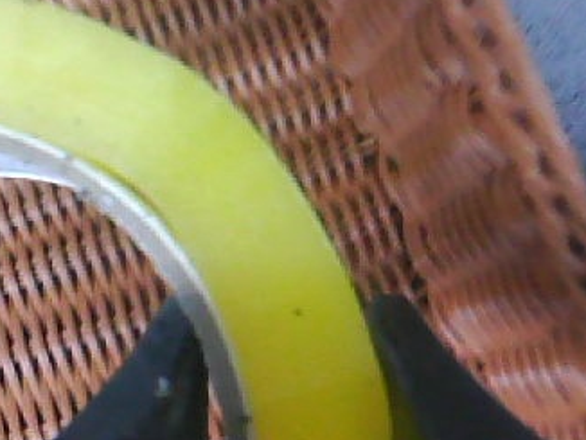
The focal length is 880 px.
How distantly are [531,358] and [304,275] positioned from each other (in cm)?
14.5

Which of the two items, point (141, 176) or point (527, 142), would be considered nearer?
point (141, 176)

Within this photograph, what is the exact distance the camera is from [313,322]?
100 millimetres

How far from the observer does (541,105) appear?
0.205 metres

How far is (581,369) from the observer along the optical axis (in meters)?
0.214

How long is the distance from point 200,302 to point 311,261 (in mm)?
13

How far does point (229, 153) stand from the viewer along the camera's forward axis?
0.100 metres

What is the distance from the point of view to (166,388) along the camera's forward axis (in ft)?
0.303

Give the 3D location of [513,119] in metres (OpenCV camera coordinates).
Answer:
(0.051, -0.024, 0.207)

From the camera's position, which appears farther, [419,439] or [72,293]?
[72,293]

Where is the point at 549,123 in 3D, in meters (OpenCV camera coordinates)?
(0.059, -0.022, 0.204)

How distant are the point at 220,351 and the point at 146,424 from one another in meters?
0.016

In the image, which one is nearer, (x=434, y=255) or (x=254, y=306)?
(x=254, y=306)

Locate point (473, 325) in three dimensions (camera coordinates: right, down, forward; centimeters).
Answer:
(5.0, 2.9, 24.7)

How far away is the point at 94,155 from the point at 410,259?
0.570ft

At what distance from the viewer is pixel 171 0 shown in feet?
0.881

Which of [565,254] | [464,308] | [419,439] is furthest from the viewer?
[464,308]

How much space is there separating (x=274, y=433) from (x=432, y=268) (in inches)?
6.36

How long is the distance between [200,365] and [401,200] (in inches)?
6.11

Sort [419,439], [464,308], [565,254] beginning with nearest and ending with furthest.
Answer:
1. [419,439]
2. [565,254]
3. [464,308]

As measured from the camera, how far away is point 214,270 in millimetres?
99

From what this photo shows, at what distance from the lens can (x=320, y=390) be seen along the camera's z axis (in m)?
0.099

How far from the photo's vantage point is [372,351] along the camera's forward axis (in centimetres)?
10.5
